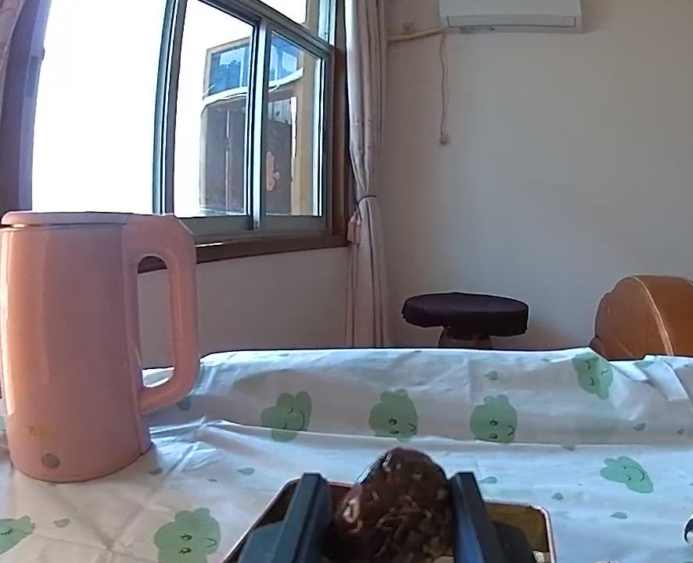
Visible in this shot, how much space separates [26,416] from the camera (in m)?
0.315

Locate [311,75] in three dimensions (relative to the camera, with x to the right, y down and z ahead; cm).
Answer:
(-19.4, -107.8, 232.6)

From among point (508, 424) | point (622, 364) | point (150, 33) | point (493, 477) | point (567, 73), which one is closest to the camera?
point (493, 477)

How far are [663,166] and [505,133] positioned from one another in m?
0.881

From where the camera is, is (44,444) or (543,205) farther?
(543,205)

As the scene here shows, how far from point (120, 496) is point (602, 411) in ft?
1.410

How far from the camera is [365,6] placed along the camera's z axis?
88.22 inches

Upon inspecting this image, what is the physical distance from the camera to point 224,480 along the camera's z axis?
0.334m

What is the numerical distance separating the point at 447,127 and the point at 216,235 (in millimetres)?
1517

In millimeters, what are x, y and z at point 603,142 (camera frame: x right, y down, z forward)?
(1328, -795, 2215)

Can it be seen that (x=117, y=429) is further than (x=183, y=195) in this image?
No

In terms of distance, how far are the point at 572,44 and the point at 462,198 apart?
1.122 m

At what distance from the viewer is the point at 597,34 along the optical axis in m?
2.153

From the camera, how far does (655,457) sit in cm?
34.4

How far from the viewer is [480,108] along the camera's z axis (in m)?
2.475

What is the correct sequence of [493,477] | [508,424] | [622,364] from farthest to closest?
[622,364] > [508,424] > [493,477]

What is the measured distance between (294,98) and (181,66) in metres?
0.854

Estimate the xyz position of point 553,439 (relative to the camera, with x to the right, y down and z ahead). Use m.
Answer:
(0.188, 0.140, 0.388)

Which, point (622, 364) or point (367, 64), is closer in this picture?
point (622, 364)

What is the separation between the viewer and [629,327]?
1.498 m

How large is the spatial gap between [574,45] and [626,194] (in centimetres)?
88.9

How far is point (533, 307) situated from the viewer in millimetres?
2435

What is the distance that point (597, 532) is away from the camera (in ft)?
0.814
